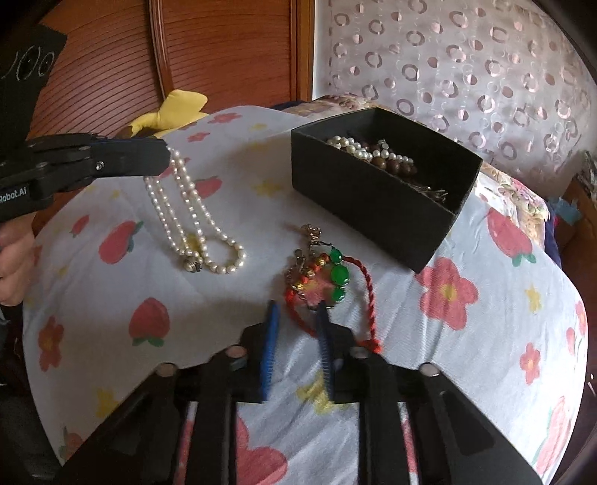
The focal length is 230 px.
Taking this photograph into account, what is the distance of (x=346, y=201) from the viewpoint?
0.516ft

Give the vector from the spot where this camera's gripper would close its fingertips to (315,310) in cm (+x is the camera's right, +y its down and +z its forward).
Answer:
(0.9, -0.2, 0.2)

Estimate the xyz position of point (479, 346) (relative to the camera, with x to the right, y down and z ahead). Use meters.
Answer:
(0.123, 0.064, 0.109)

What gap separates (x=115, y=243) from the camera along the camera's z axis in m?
0.16

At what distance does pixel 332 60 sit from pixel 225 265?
2244mm

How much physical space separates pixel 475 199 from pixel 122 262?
360 mm

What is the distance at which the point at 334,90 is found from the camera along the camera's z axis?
5.760 ft

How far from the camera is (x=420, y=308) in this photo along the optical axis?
0.13m

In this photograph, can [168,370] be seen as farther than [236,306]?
No

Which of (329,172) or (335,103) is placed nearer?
(329,172)

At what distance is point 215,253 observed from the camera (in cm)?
15.7

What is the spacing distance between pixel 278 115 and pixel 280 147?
0.399 ft

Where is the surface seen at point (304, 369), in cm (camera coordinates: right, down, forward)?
(0.4, 6.2, 11.0)

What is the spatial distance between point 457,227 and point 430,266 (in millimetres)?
64

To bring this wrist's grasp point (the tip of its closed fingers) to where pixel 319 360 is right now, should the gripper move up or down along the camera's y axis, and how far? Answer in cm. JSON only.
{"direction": "down", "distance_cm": 2.2}

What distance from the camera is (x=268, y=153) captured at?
9.46 inches

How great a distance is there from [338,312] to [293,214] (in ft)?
0.28

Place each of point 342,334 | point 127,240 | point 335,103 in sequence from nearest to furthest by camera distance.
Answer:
point 342,334, point 127,240, point 335,103

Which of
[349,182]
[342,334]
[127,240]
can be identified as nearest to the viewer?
[342,334]

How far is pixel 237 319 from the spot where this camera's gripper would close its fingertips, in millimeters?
36

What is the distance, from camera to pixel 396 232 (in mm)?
138

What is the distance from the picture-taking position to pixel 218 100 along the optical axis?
2.508 feet

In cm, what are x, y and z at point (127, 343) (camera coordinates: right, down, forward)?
(-11.2, 6.1, 11.2)

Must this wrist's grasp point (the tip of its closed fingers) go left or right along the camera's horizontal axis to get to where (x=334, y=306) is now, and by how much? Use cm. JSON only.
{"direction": "right", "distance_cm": 2.1}

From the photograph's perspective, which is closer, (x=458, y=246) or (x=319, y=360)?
(x=319, y=360)

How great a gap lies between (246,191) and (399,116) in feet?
0.57

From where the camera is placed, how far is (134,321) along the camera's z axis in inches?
4.81
